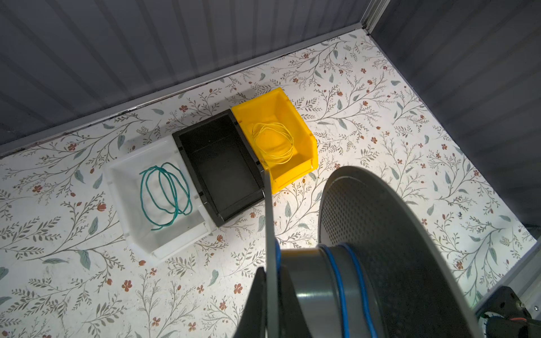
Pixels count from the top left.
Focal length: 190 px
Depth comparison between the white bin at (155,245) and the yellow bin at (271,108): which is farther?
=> The yellow bin
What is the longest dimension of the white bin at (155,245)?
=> 185 millimetres
